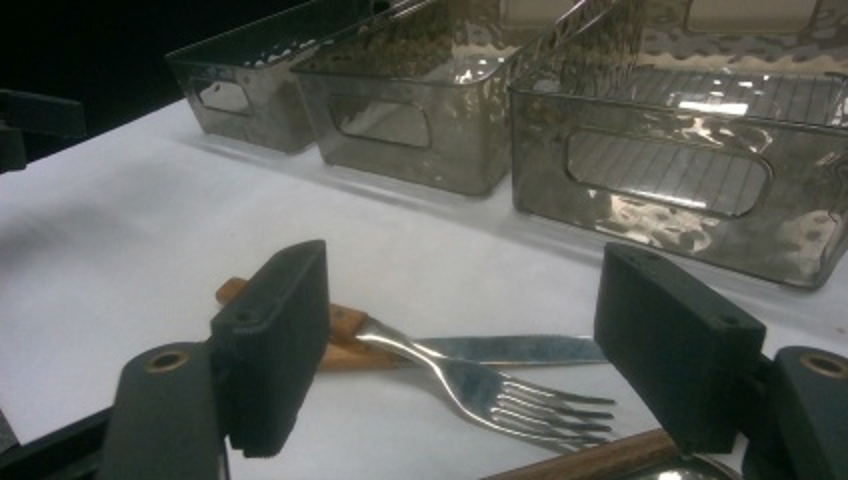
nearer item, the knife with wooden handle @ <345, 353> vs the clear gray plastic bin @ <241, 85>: the knife with wooden handle
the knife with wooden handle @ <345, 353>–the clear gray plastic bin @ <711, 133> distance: 0.18 m
